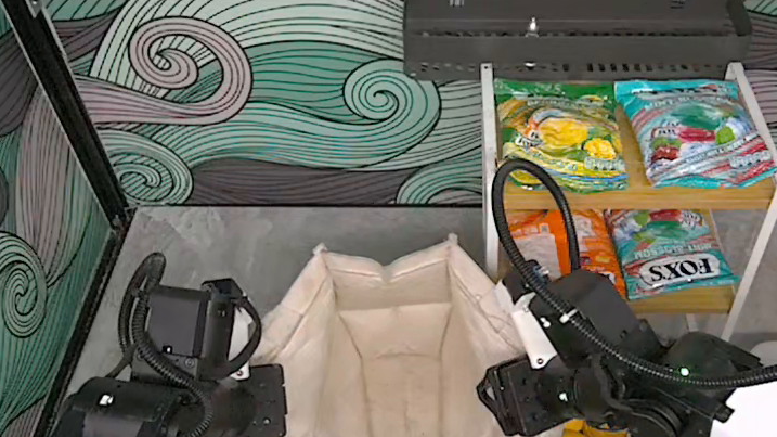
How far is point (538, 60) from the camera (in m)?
0.92
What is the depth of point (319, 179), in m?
1.22
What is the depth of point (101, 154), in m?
1.18
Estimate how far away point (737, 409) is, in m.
0.52
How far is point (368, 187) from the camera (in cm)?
124.2
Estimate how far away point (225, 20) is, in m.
1.03
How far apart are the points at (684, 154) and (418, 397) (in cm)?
45.4
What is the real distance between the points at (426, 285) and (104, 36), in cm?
57.8
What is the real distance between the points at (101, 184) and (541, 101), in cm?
74.5
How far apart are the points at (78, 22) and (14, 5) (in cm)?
7.7
